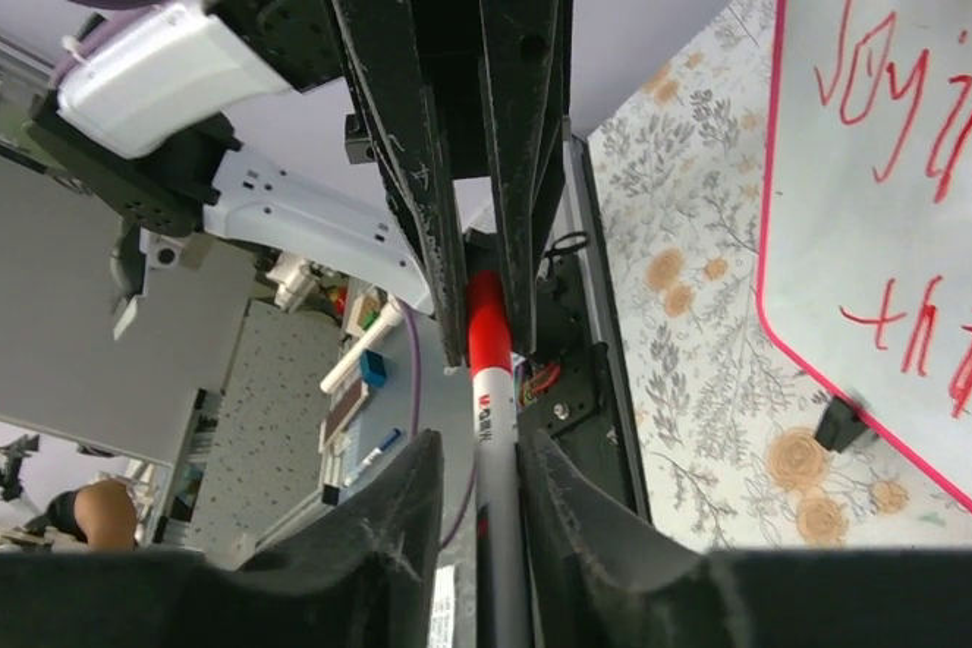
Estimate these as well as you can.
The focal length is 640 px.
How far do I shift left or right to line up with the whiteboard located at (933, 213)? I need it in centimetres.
18.5 to the right
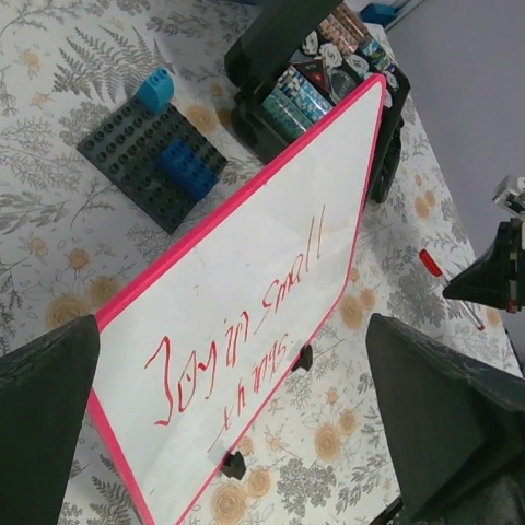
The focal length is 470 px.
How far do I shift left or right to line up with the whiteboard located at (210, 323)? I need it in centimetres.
1.7 to the left
